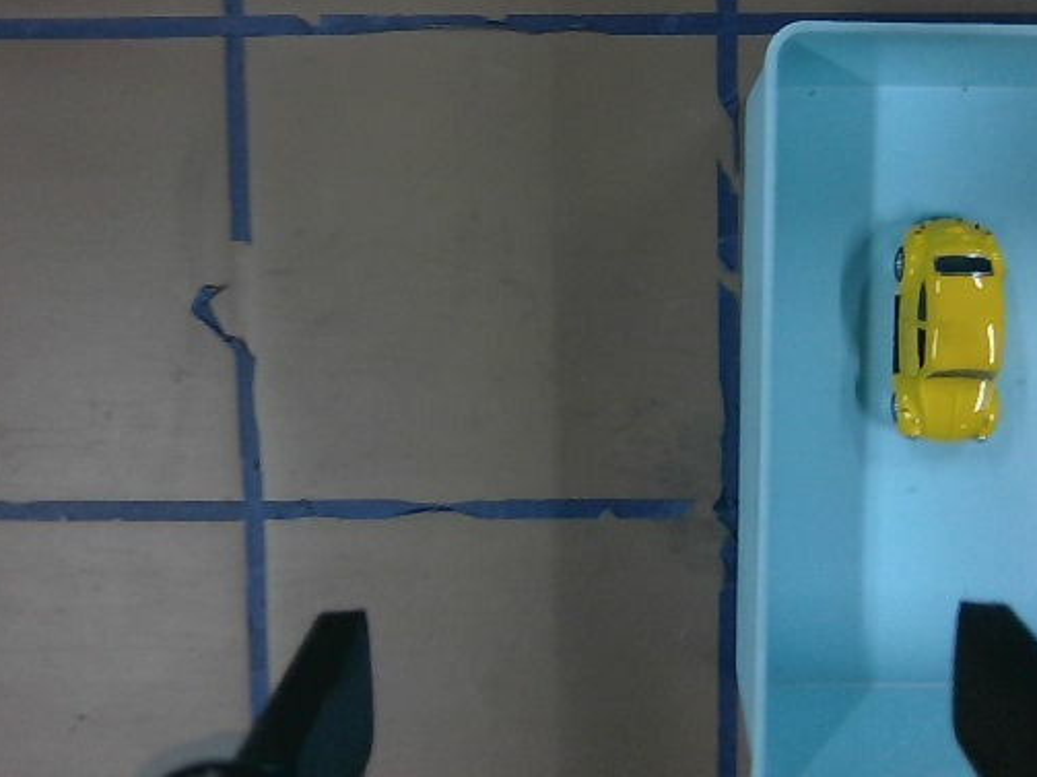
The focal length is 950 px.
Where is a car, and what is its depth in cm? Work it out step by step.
Pixel: (949, 271)
Endpoints: (947, 440), (950, 217)
Size in the image = √((950 − 947)² + (440 − 217)²) = 223 px
True size ≈ 10.4 cm
Depth = focal length × true size / size in the image = 950 × 10.4 / 223 = 44.3 cm
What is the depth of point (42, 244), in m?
0.467
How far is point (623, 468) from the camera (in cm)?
47.4
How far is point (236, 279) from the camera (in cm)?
46.8
